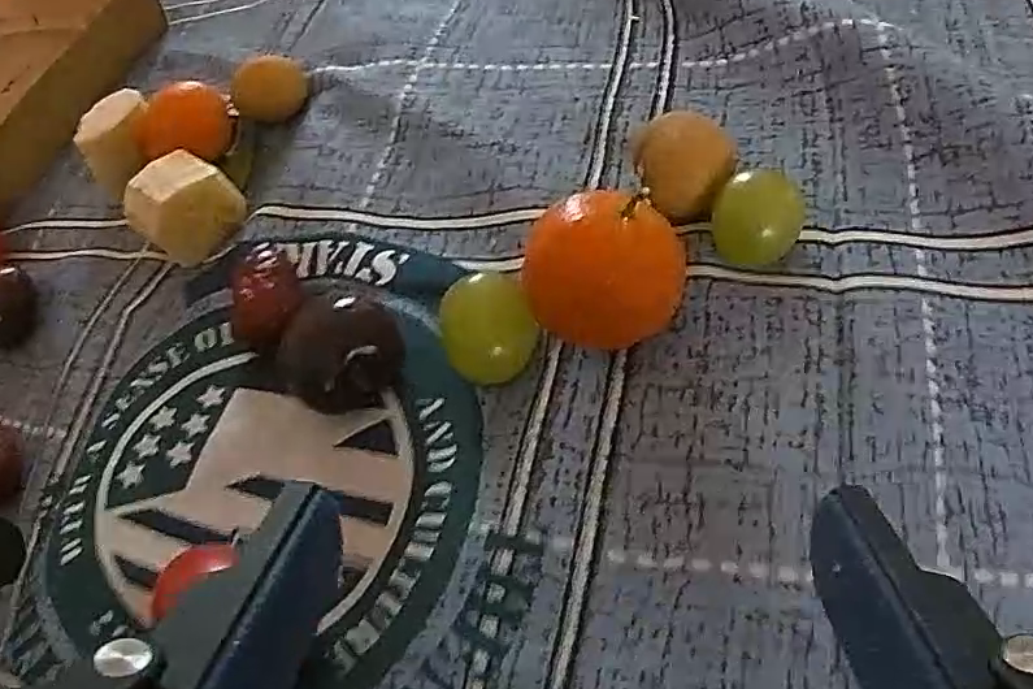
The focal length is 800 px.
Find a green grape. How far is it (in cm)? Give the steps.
Position in the image: (489, 332)
Endpoints: (464, 277), (509, 380)
Apparent span = √((509 − 464)² + (380 − 277)²) = 112 px
Physical span ≈ 2.5 cm
Distance = focal length × physical span / apparent span = 800 × 2.5 / 112 = 17.9 cm
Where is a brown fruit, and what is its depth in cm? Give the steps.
Position in the image: (684, 156)
Endpoints: (637, 136), (718, 187)
Apparent span = √((718 − 637)² + (187 − 136)²) = 96 px
Physical span ≈ 2.4 cm
Distance = focal length × physical span / apparent span = 800 × 2.4 / 96 = 20.0 cm
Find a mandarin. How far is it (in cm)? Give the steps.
Position in the image: (604, 267)
Endpoints: (521, 270), (685, 270)
Apparent span = 685 − 521 = 164 px
Physical span ≈ 3.6 cm
Distance = focal length × physical span / apparent span = 800 × 3.6 / 164 = 17.6 cm
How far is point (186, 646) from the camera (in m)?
0.073
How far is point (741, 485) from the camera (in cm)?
15.7
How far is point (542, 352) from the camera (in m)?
0.187
